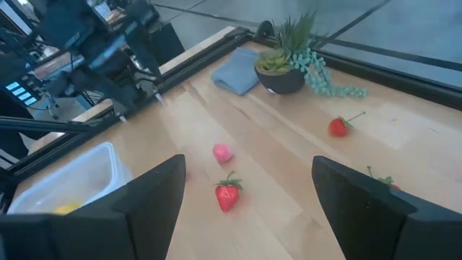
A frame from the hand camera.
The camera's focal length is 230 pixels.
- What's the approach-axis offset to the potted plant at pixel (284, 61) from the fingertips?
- Approx. 33 centimeters.
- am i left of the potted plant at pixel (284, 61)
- Yes.
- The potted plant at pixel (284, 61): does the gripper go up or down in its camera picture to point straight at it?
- Up.
